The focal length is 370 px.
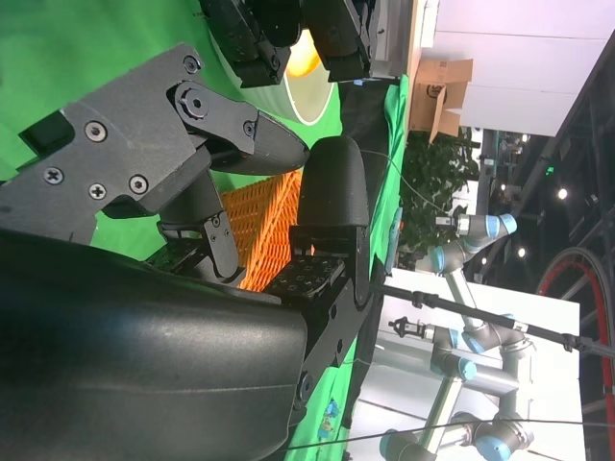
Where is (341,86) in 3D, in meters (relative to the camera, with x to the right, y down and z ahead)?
(0.103, -0.492, 1.285)

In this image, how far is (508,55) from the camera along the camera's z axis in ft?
6.751

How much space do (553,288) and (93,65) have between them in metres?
5.870

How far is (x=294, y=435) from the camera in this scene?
0.803 m

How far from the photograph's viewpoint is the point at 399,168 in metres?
1.413

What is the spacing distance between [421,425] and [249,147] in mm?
1877

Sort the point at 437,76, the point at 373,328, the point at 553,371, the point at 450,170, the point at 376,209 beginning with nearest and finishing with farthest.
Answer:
the point at 376,209 → the point at 373,328 → the point at 553,371 → the point at 437,76 → the point at 450,170

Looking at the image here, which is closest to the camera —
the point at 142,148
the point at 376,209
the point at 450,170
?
the point at 142,148

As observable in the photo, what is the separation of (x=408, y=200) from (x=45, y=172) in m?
4.300

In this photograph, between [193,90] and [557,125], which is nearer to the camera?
[193,90]

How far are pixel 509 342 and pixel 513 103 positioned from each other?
1534mm

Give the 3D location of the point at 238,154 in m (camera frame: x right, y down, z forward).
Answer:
(-0.026, -0.027, 0.131)

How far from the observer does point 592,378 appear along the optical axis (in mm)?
3748

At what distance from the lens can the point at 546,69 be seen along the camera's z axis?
2.078 meters

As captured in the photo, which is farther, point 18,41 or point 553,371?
point 553,371

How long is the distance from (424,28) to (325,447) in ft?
6.590

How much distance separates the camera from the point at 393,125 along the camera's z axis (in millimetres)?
1206

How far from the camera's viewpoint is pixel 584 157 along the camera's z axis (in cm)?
451.8

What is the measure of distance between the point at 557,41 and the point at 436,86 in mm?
629

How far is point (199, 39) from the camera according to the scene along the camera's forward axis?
34.0 centimetres

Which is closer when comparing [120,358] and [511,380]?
[120,358]

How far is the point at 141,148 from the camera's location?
0.097 meters

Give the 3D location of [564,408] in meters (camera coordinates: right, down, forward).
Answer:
(1.118, 0.793, 1.636)
